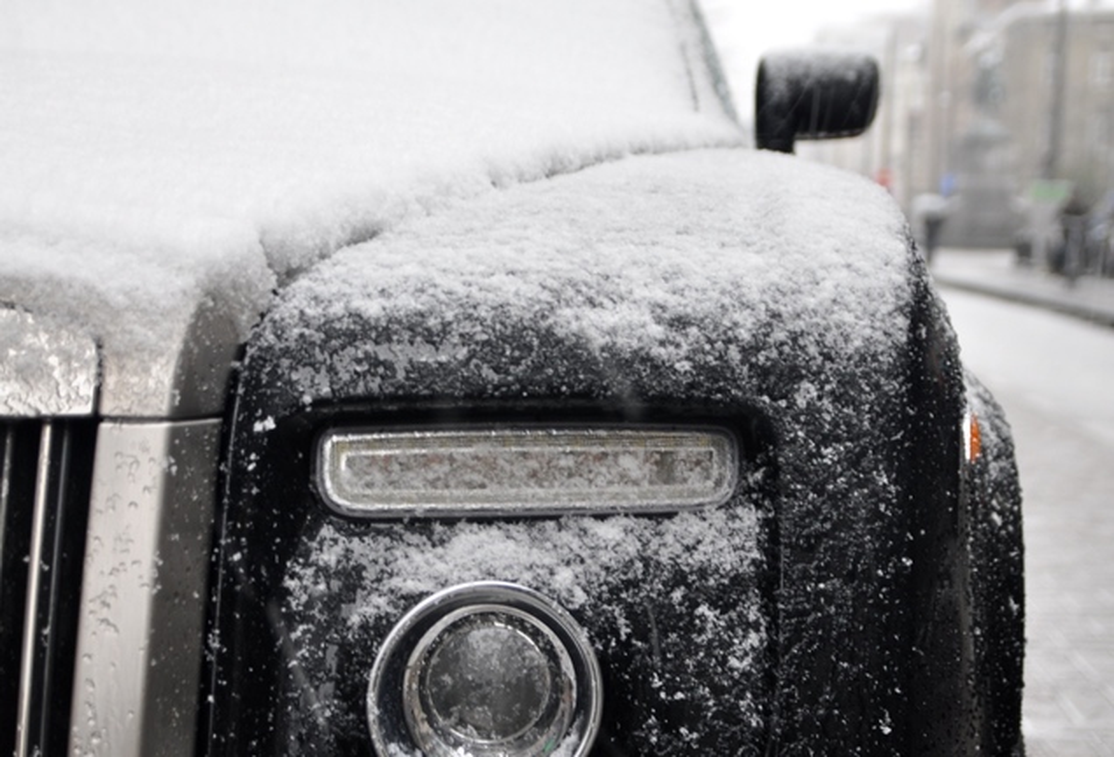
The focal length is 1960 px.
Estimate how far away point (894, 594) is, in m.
1.86
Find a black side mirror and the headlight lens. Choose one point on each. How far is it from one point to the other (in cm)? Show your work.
Black side mirror: at (813, 97), depth ≈ 307.6 cm
Headlight lens: at (522, 470), depth ≈ 187.2 cm
Gap across the image ≈ 68.4 cm
Depth gap = 307.6 - 187.2 = 120.4 cm
Straight-line distance = √(gap across the image² + depth gap²) = √(68.4² + 120.4²) = 138.5 cm
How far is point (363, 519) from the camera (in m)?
1.86
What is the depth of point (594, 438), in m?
1.88
